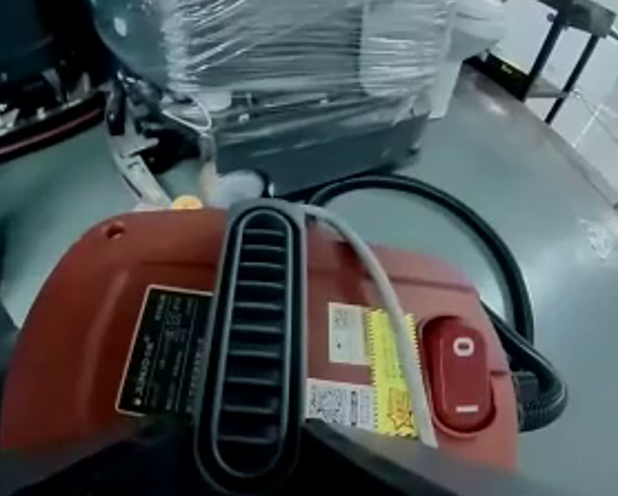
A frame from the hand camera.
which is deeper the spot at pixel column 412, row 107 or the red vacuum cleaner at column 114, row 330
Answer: spot at pixel column 412, row 107
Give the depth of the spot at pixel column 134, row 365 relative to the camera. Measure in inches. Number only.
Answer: 4.7
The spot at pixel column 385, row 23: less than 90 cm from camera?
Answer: yes
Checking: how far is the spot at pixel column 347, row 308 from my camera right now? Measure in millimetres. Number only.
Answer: 156
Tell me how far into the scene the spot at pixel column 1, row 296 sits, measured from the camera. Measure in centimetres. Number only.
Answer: 50.6
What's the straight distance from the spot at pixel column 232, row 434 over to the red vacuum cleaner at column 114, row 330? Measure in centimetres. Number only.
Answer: 7.1
